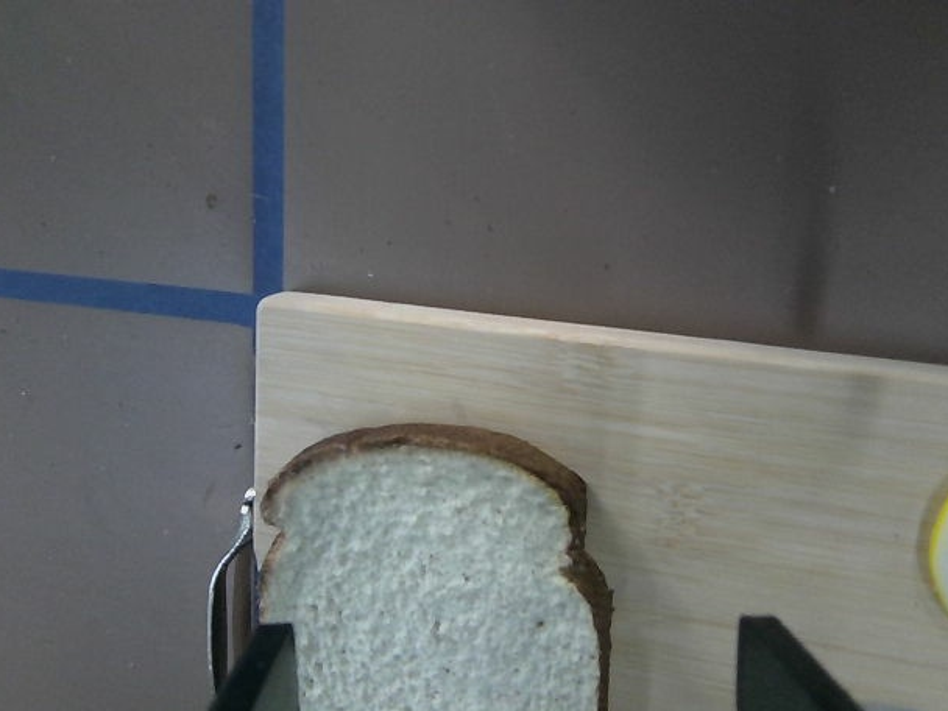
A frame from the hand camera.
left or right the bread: Left
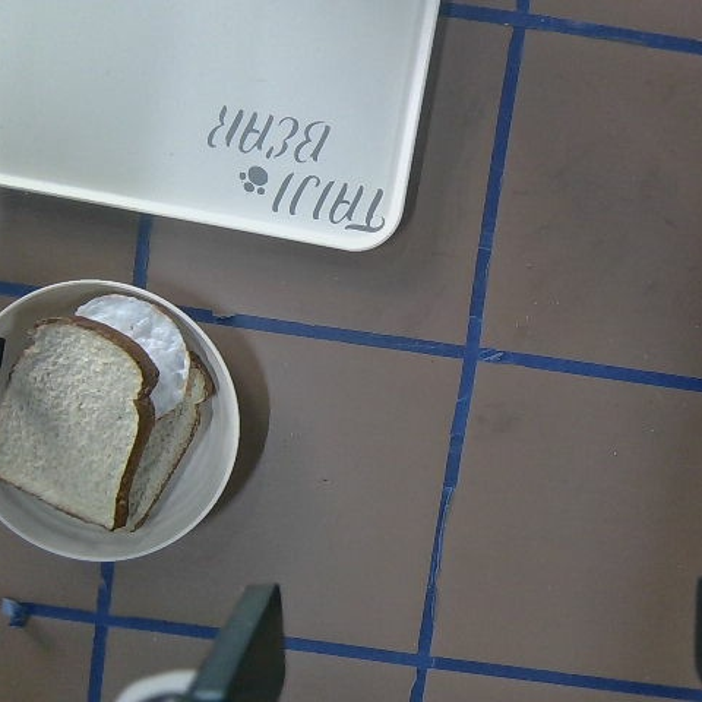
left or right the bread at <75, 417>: Left
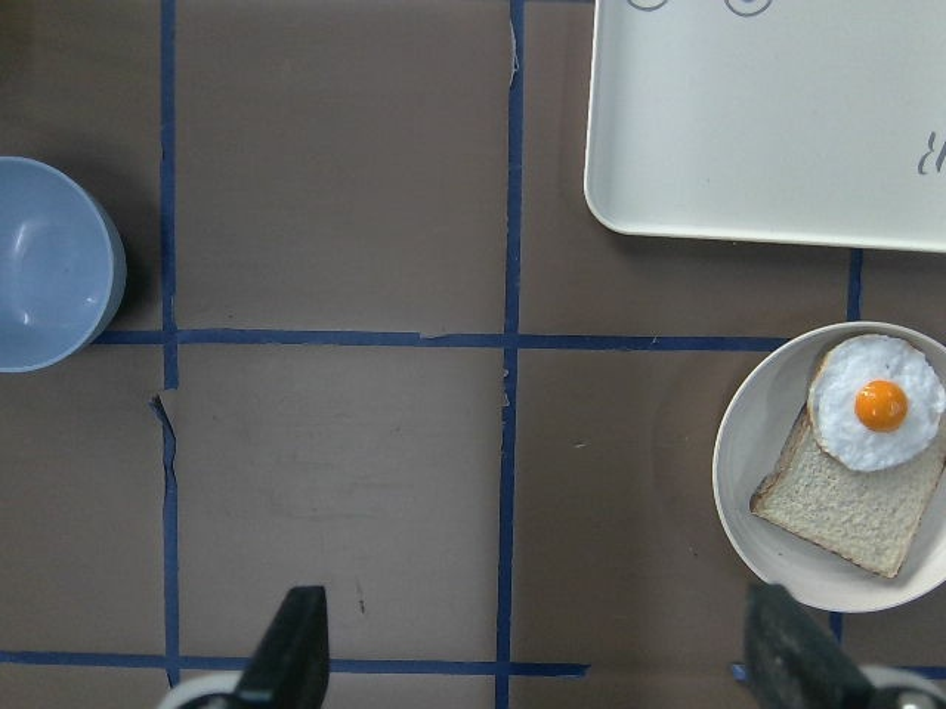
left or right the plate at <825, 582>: Right
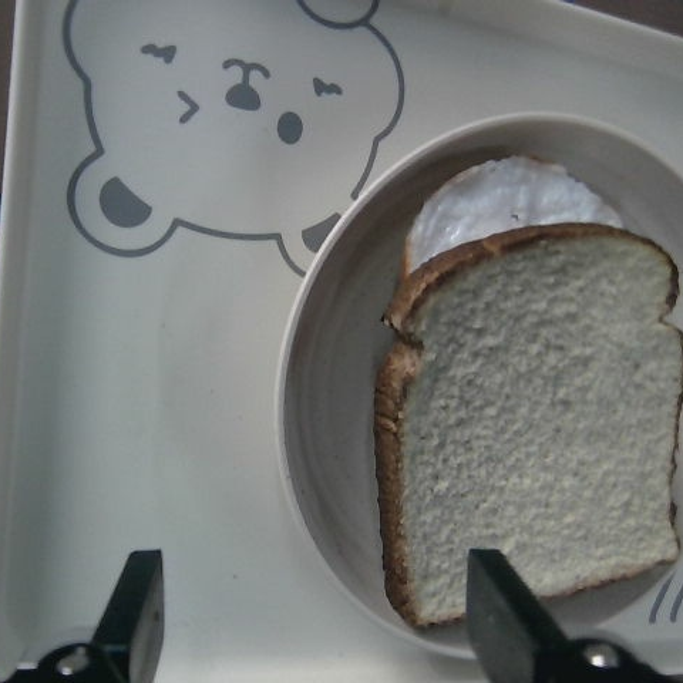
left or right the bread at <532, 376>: Right
